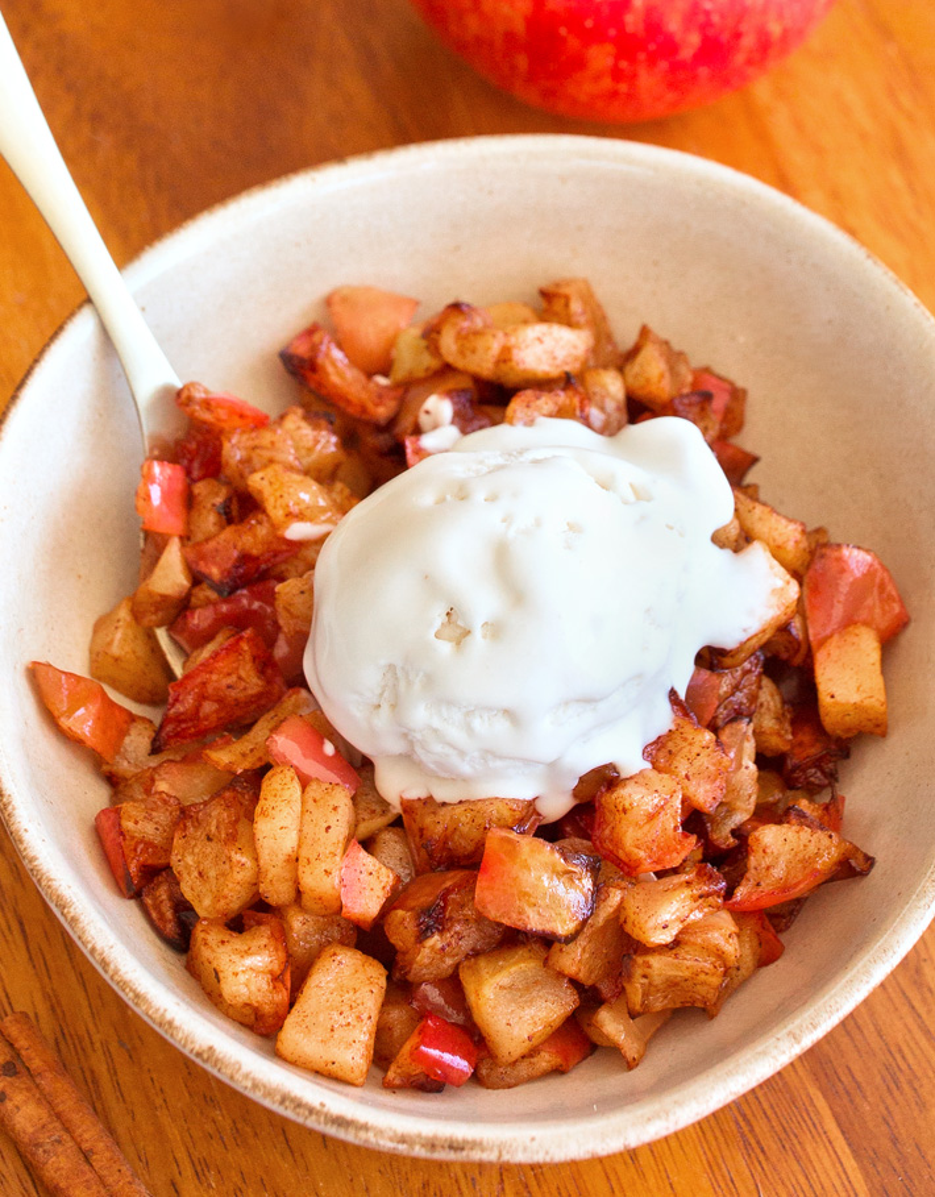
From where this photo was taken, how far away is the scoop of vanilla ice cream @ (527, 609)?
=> About 22.6 cm.
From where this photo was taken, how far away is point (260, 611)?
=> About 25.5 cm.
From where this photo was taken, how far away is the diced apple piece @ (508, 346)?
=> About 26.4 cm.
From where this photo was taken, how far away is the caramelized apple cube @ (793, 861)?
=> About 22.9 cm.
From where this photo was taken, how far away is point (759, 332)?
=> About 27.6 cm.
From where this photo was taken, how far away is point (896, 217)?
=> About 30.8 cm.
